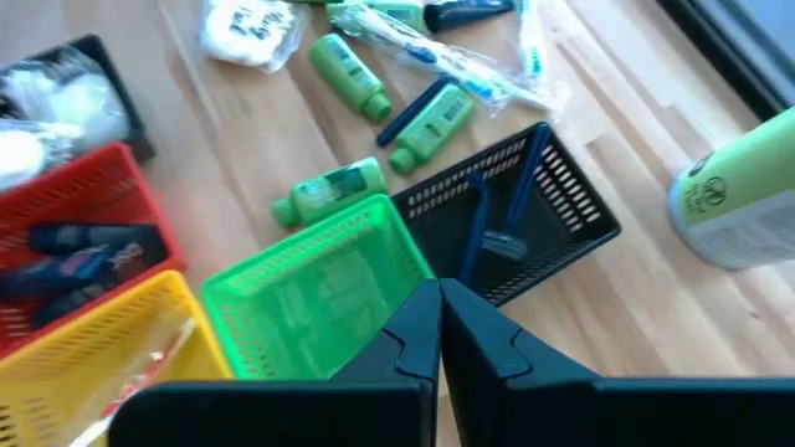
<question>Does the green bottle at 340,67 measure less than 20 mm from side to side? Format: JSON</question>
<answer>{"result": false}</answer>
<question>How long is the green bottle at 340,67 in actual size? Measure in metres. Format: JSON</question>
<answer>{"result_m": 0.099}</answer>
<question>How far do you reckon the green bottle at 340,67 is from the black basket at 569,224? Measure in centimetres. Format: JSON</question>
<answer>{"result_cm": 25.4}</answer>
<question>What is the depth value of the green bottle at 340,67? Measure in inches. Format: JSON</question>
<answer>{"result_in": 14.8}</answer>
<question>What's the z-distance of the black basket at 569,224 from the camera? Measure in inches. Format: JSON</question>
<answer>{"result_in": 14.0}</answer>
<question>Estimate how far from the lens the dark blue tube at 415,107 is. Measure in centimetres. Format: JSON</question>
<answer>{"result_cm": 38.0}</answer>
